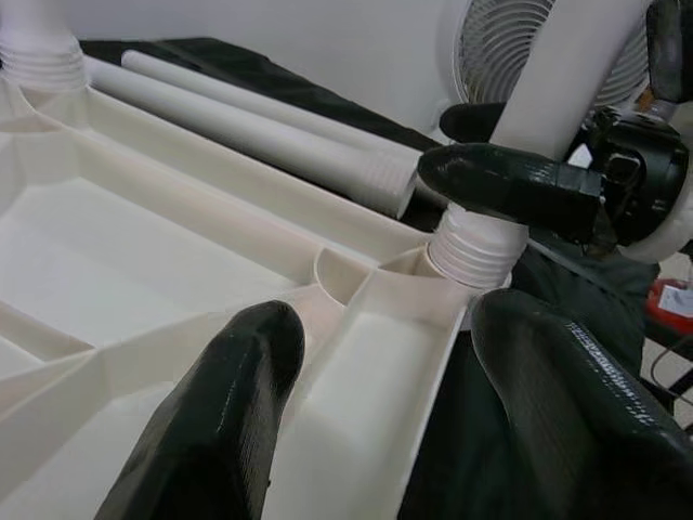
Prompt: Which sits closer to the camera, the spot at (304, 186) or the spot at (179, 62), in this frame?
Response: the spot at (304, 186)

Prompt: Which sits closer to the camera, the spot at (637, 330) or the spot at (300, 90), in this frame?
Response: the spot at (637, 330)

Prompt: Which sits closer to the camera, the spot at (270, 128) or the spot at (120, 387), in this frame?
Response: the spot at (120, 387)

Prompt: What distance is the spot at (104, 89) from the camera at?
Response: approximately 14.6 inches

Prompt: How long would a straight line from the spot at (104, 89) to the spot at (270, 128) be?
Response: approximately 5.8 inches

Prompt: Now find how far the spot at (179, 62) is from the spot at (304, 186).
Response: approximately 13.3 inches

